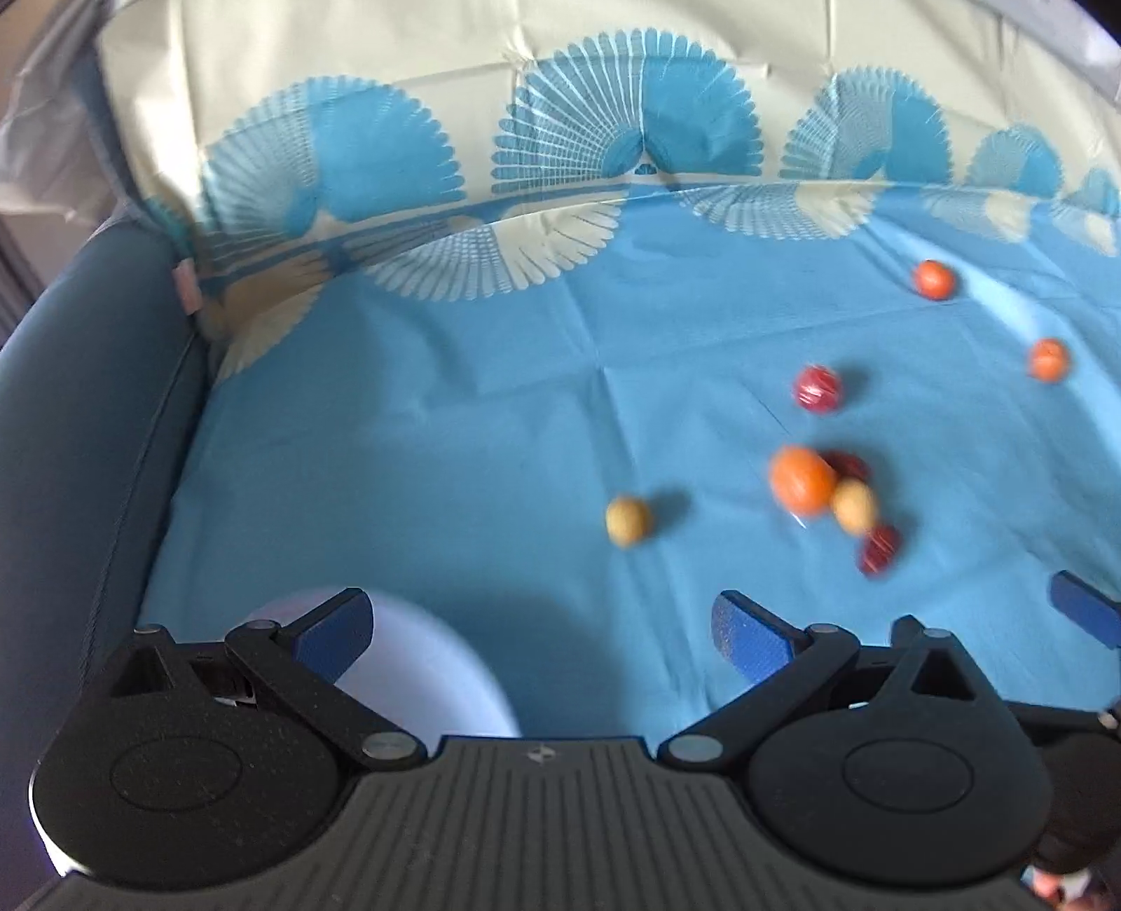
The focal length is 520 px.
Since the lone tan ball won't move, the pale plate near (x=428, y=673) must go to the right in the image to meet it.
In image terms, the vertical direction the pale plate near (x=428, y=673) must move to reach the lone tan ball is up.
